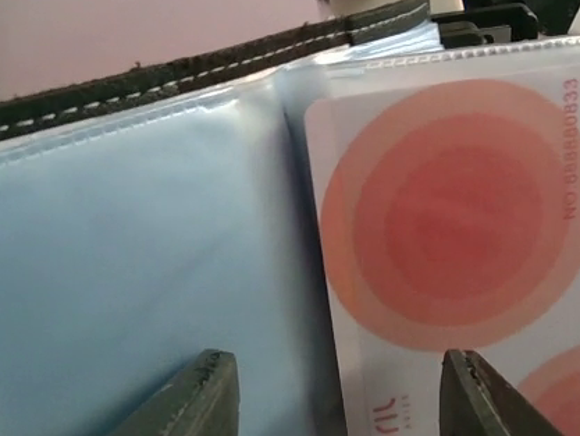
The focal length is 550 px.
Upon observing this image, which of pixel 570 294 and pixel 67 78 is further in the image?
pixel 67 78

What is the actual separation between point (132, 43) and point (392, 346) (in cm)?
73.2

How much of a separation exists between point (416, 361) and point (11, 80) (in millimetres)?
853

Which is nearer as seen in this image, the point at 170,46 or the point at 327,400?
the point at 327,400

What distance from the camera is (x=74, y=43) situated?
0.77 metres

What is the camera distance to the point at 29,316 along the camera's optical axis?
0.231ft

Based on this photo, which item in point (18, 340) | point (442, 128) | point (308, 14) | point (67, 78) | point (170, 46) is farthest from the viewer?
point (67, 78)

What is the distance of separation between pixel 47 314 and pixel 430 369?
74mm

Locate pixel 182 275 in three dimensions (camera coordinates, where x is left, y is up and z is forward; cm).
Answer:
(1.6, -0.8, 8.2)

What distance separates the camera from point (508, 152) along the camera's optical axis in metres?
0.10

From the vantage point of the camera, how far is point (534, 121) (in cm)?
10.0

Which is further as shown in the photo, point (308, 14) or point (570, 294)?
point (308, 14)

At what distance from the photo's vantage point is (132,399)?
0.265ft

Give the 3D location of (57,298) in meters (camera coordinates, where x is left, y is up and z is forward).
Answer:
(0.029, -0.010, 0.072)

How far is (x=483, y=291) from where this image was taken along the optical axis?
110 mm

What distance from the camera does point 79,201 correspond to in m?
0.07

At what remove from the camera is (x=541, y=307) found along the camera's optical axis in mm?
114

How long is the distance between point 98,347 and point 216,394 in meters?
0.02

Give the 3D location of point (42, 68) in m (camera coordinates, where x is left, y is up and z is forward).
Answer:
(0.352, 0.213, 0.793)

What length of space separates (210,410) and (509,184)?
0.223 ft

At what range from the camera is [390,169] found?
0.309 ft

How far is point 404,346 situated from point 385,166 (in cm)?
3.8

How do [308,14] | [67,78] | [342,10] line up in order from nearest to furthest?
[342,10], [308,14], [67,78]
